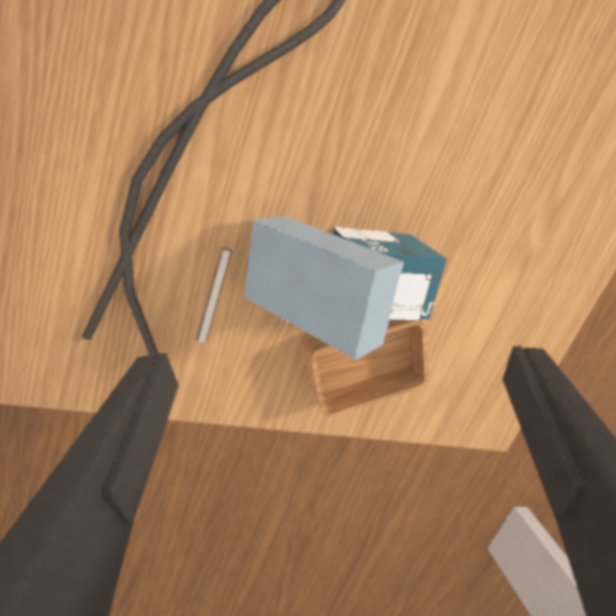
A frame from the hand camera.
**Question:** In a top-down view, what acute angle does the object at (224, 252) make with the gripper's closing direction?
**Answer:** 68°

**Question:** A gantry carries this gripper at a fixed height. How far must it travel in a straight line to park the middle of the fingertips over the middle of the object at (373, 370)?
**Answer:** 0.18 meters

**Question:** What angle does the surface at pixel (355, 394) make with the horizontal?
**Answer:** 90°

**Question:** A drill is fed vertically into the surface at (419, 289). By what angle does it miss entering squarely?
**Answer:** 0°

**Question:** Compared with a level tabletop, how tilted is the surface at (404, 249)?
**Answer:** 89°

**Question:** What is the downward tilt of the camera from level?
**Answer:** 59°

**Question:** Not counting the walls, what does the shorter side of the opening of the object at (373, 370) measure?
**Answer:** 0.06 meters

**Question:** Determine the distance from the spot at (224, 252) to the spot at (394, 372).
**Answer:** 0.19 meters

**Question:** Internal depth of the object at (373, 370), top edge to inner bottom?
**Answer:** 0.03 meters

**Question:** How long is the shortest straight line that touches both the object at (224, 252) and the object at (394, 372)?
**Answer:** 0.07 meters

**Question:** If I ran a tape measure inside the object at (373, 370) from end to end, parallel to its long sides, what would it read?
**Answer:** 0.09 meters

